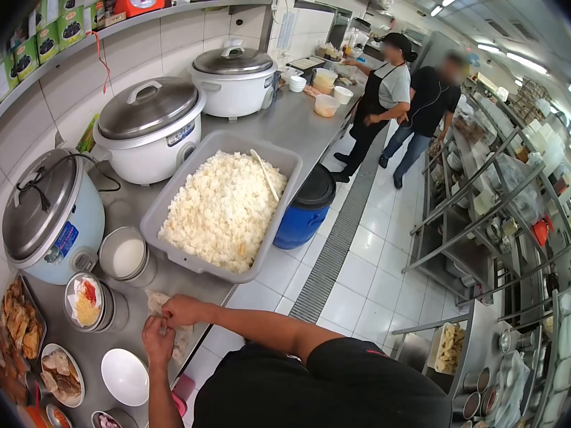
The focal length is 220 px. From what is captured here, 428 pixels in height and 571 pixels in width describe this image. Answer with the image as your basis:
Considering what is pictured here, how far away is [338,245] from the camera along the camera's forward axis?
5.978 ft

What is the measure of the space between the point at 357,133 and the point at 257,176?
4.805ft

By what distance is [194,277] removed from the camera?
0.663 meters

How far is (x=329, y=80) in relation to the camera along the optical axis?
1278 mm

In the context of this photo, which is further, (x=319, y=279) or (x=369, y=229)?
(x=369, y=229)

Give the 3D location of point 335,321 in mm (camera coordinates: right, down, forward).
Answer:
(368, 793, 1462)

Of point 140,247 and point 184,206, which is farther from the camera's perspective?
point 184,206

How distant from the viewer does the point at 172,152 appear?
669 mm

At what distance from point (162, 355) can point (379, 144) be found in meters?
3.139

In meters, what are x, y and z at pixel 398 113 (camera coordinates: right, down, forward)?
(0.849, -0.763, 1.376)

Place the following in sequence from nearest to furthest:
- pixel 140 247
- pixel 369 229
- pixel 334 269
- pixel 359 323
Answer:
pixel 140 247
pixel 359 323
pixel 334 269
pixel 369 229

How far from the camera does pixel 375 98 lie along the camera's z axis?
150.5 cm

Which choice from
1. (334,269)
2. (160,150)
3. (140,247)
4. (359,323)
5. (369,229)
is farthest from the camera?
(369,229)

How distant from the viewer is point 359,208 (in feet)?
6.801

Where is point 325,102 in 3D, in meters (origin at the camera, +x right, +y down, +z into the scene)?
(0.233, -0.652, 1.154)

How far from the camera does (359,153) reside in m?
1.923

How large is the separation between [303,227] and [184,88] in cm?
98.2

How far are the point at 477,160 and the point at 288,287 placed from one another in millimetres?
2551

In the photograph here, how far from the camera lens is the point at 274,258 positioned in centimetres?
157.6

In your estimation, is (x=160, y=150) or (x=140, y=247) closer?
(x=140, y=247)

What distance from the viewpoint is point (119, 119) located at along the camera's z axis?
0.563 m

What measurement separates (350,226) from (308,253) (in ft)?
1.691

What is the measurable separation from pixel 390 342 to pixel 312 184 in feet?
4.633
